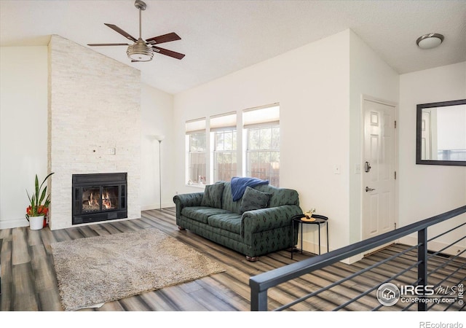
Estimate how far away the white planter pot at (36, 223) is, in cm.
537.5
